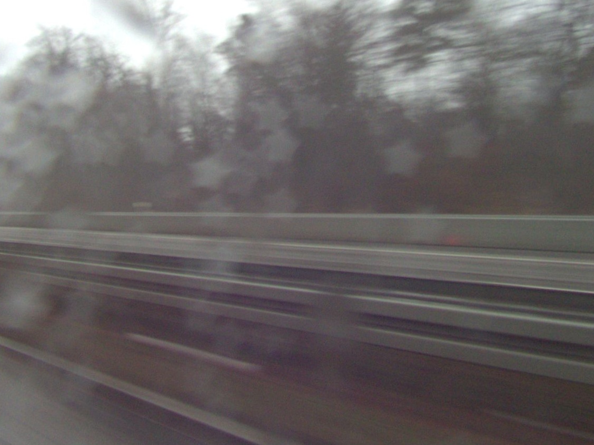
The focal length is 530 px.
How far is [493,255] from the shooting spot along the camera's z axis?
10.9ft

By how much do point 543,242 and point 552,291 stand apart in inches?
27.2

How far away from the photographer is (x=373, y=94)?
3631 centimetres

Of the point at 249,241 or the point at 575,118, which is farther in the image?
the point at 575,118

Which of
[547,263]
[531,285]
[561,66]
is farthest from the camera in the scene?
[561,66]

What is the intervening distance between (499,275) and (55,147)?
69.4 m

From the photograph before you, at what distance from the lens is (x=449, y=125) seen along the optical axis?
34.8 meters

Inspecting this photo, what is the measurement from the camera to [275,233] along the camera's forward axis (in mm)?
4232

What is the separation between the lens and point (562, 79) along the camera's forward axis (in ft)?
98.3

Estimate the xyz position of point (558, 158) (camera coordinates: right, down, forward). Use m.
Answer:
(14.55, -3.57, 30.87)

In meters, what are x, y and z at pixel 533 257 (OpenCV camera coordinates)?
(1.37, 0.19, 3.23)

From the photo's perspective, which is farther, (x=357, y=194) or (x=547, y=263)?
(x=357, y=194)

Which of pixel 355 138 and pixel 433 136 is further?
pixel 355 138

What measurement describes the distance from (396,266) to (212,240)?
1723mm

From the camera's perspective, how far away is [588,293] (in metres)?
3.55

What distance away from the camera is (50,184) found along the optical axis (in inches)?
2276

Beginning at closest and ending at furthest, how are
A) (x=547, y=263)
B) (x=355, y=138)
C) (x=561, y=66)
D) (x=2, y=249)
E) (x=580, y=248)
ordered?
(x=580, y=248) → (x=547, y=263) → (x=2, y=249) → (x=561, y=66) → (x=355, y=138)

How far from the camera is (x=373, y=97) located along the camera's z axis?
3643 cm

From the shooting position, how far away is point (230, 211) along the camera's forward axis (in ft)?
15.6

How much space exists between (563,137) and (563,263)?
30.7m

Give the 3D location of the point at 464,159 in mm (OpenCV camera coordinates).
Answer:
(9749, -3663, 31903)

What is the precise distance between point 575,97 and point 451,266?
30.5 m

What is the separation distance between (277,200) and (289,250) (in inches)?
15.6
